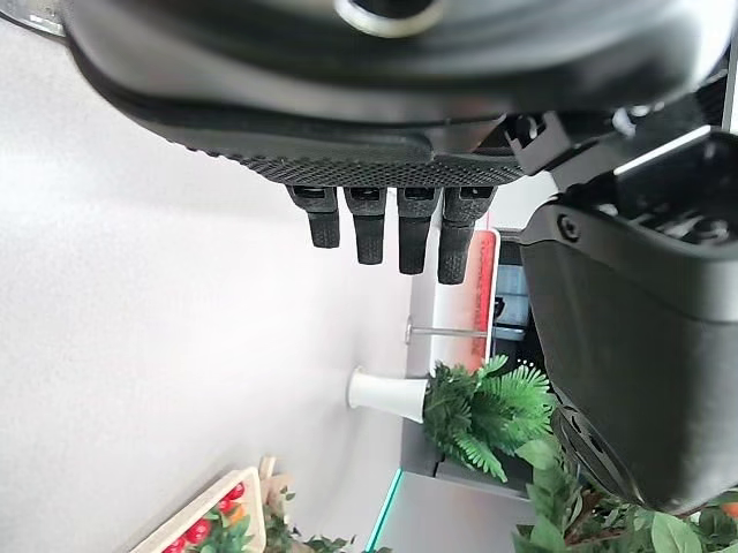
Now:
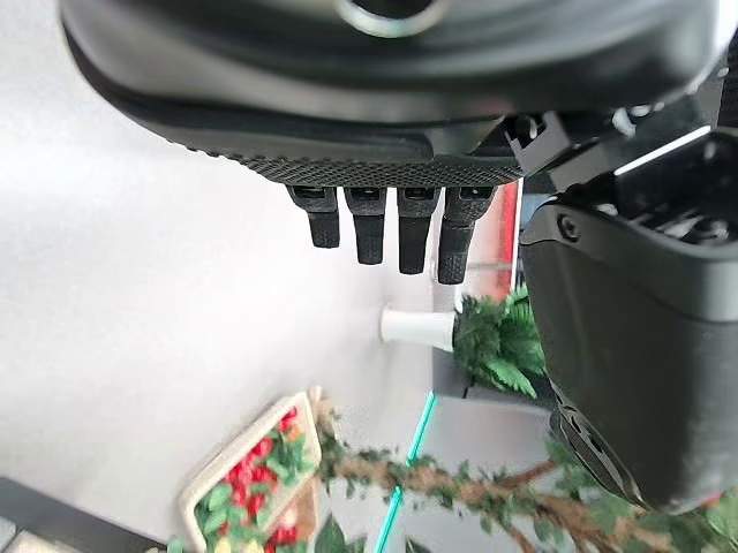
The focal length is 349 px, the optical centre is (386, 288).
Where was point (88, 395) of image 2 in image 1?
[5, 459]
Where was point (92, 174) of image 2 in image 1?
[61, 221]
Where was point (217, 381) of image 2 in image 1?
[157, 450]
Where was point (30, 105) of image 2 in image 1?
[9, 149]
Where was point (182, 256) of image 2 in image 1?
[142, 309]
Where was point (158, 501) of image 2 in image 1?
out of view
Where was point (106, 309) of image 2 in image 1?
[45, 362]
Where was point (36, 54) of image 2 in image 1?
[26, 103]
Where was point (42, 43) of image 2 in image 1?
[34, 93]
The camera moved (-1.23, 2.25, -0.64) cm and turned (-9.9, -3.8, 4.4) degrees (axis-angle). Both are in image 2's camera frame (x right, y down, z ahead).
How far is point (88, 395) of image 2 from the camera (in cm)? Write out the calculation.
Match in image 1: (5, 459)
Lens distortion: too large to triangulate
Depth ≈ 63.4 cm
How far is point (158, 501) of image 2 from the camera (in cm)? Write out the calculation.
Match in image 1: out of view, so can't triangulate
Depth ≈ 76.8 cm
